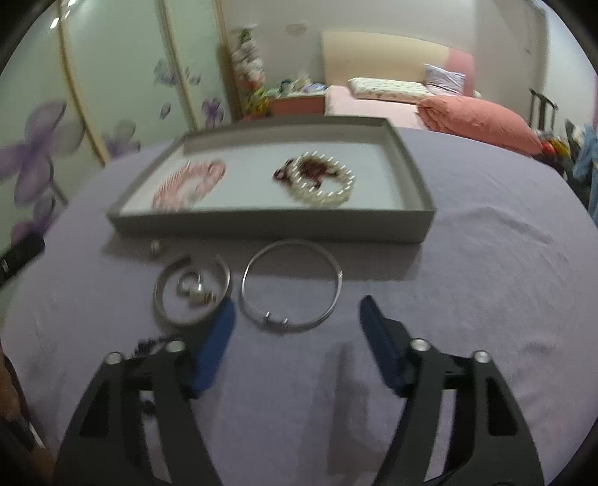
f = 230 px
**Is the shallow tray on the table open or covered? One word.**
Open

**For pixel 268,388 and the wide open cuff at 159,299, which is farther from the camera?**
wide open cuff at 159,299

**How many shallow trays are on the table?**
Just one

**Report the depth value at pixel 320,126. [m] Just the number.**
0.292

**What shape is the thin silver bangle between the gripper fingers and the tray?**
It's a round ring.

